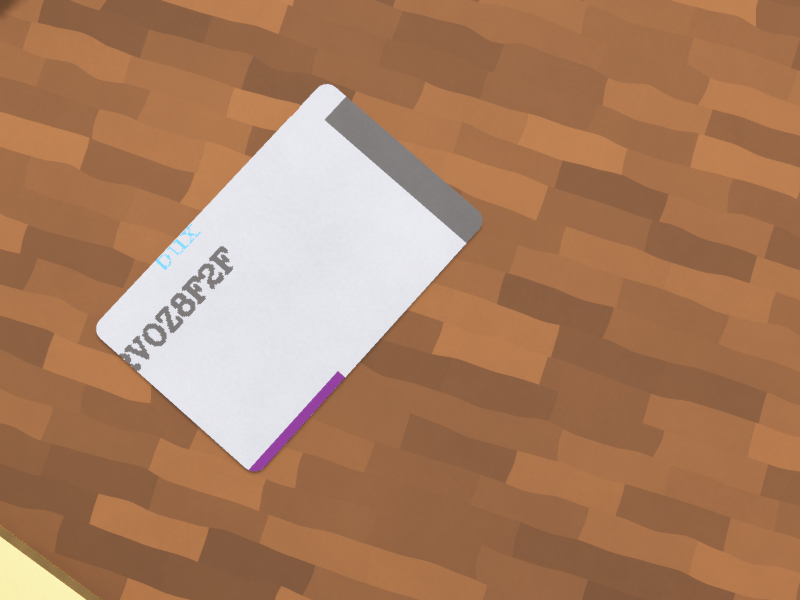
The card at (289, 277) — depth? 495 mm.
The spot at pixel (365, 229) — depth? 499 mm.
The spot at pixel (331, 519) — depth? 485 mm.
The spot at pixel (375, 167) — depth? 502 mm.
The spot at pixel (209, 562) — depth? 481 mm.
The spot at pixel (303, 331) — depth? 493 mm.
